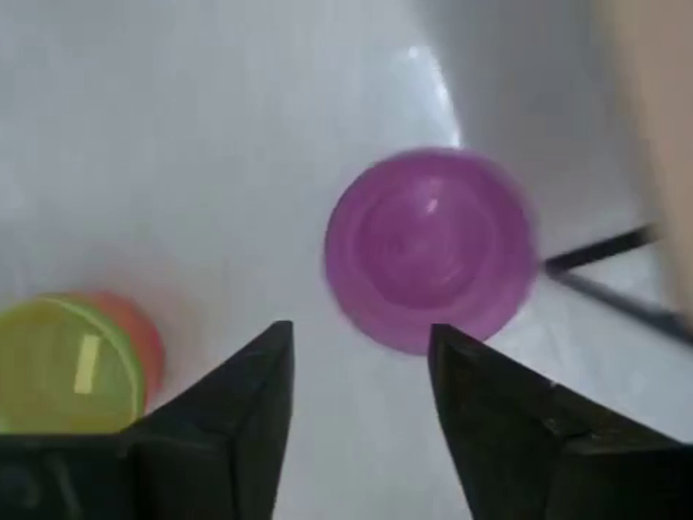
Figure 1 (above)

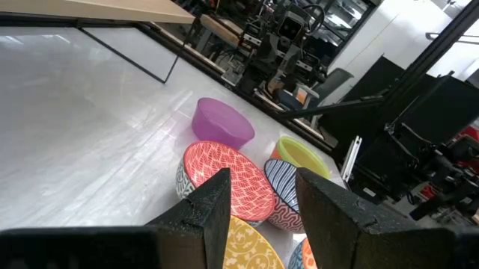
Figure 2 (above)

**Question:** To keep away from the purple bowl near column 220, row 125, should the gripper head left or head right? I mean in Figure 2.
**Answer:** Right

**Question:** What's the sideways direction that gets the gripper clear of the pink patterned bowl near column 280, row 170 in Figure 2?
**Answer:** Left

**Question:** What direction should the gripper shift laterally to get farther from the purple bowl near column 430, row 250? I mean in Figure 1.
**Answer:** Left

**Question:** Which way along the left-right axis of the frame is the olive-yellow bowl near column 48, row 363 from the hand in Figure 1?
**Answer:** Left

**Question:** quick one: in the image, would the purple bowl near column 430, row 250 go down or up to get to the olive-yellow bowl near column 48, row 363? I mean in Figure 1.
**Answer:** Down

